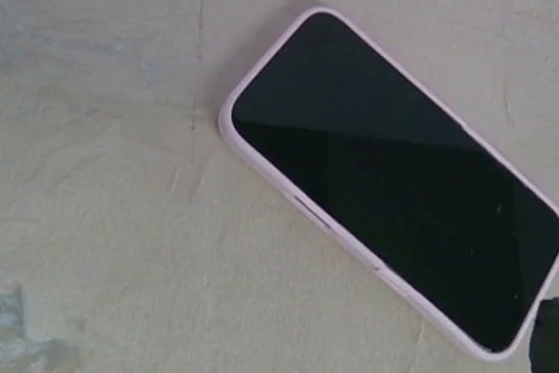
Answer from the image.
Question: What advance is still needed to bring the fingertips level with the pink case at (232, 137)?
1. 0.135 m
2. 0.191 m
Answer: 1. 0.135 m

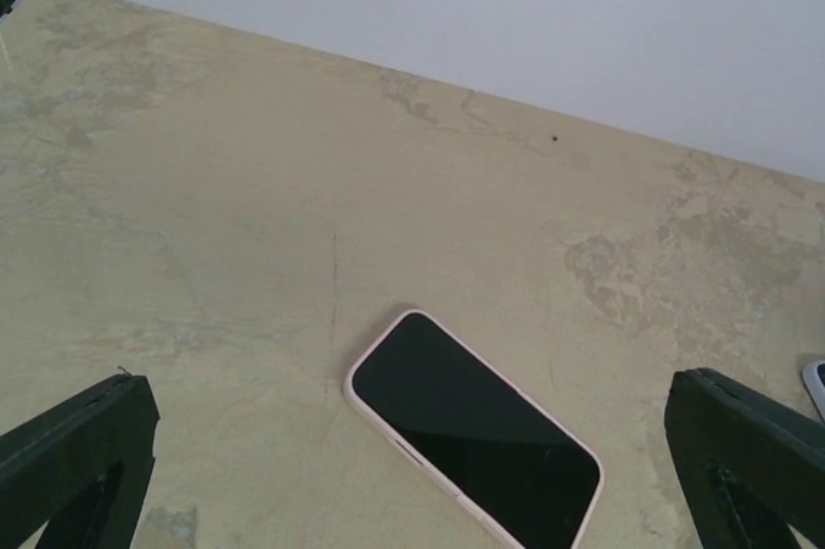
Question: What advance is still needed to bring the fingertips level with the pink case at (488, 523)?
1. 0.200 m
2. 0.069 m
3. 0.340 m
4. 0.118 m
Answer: 4. 0.118 m

